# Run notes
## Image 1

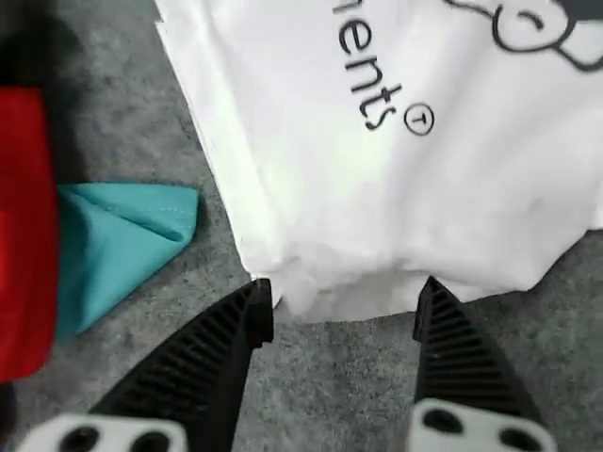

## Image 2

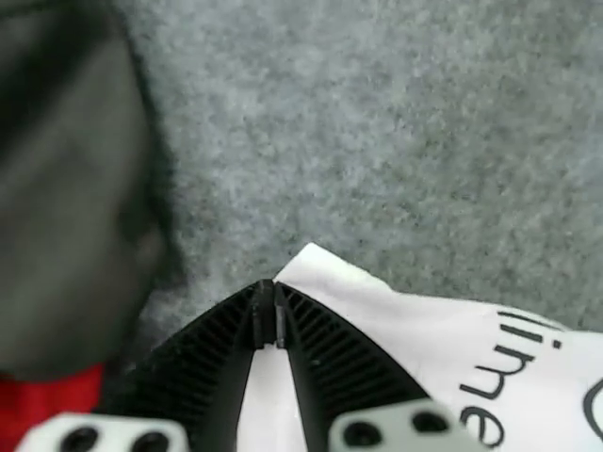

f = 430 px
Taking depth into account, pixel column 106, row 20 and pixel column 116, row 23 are 0.3 cm apart.
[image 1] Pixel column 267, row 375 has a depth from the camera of 18.0 cm.
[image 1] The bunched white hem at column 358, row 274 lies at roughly 15.4 cm from the camera.
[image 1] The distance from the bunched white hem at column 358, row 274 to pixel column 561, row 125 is 9.1 cm.
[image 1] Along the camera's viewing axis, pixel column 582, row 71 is 16.0 cm out.
